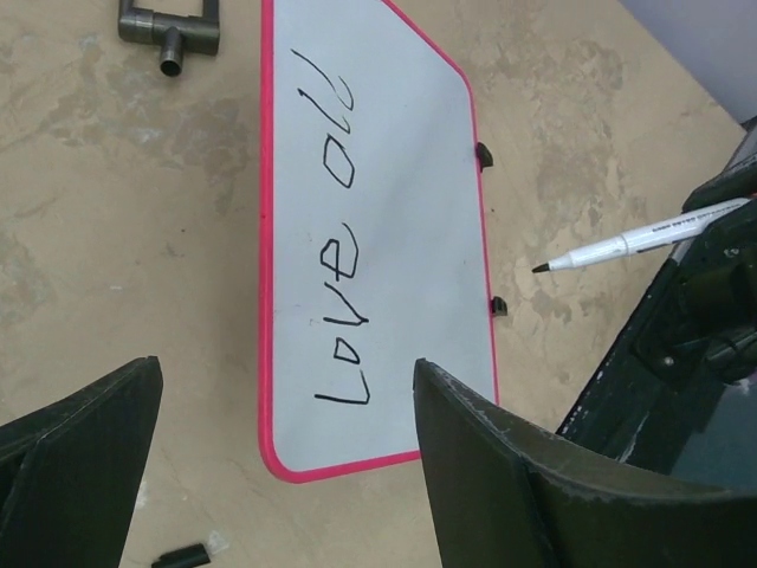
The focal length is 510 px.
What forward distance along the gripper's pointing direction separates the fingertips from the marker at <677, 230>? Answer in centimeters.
6.5 cm
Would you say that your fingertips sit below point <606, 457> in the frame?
no
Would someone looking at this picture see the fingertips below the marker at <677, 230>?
yes
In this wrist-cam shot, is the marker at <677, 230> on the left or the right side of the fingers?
right
